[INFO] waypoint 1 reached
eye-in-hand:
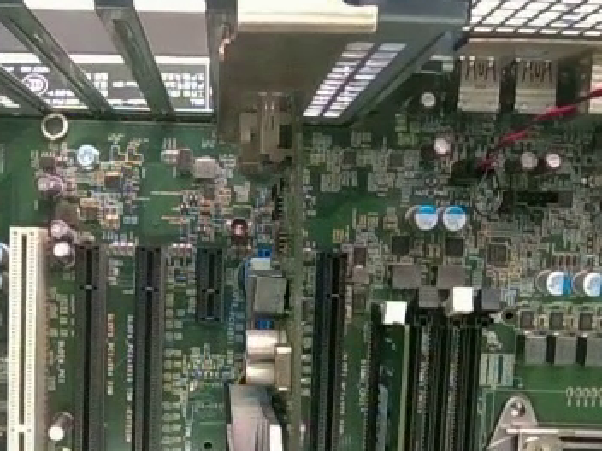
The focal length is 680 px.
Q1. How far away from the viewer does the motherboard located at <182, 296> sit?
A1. approximately 0.227 m

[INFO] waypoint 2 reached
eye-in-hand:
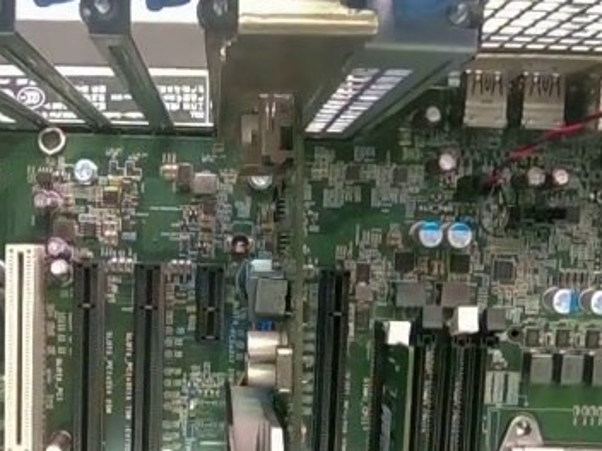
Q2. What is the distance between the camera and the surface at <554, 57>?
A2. approximately 0.203 m

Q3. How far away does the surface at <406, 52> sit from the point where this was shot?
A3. approximately 0.124 m

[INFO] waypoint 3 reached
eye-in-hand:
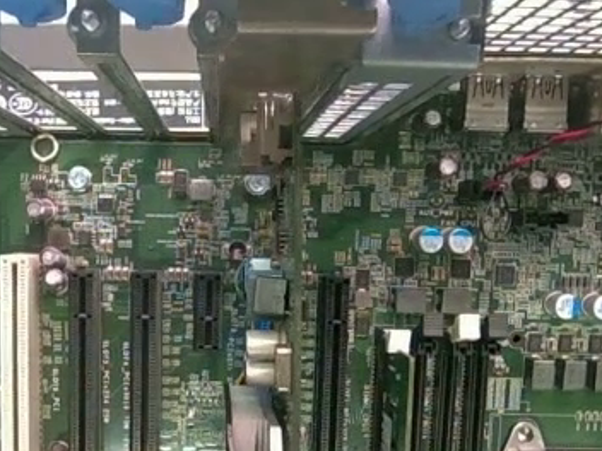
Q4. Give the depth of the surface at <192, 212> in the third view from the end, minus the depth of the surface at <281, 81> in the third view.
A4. 0.091 m

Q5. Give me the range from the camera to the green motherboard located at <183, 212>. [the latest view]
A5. approximately 0.220 m

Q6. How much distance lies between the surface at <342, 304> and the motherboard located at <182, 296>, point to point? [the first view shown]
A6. approximately 0.055 m

